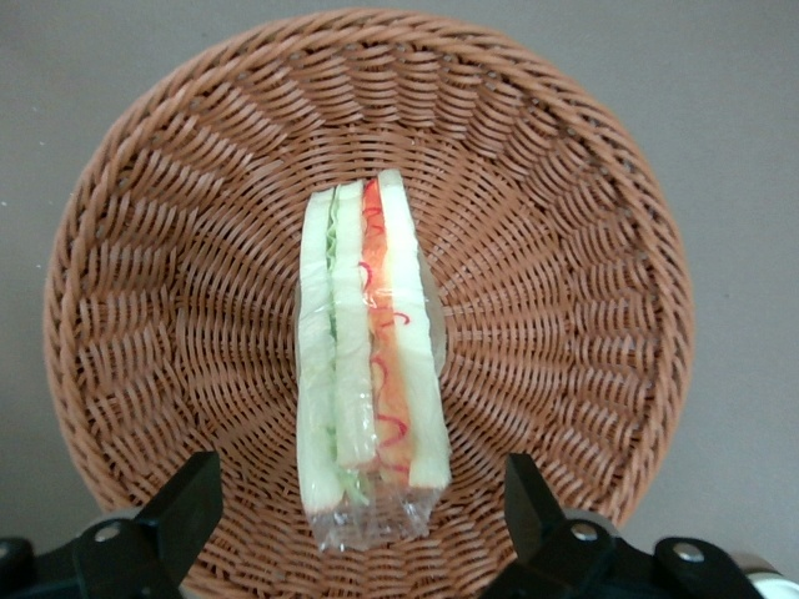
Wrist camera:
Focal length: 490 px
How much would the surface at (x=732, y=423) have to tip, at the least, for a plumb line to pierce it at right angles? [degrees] Approx. 0 deg
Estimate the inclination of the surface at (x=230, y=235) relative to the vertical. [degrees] Approx. 88 deg
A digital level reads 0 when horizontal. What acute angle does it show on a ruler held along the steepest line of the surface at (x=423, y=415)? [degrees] Approx. 43 deg
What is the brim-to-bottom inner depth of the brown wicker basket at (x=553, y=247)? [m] Approx. 0.048 meters
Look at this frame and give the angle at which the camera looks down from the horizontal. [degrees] Approx. 83 deg
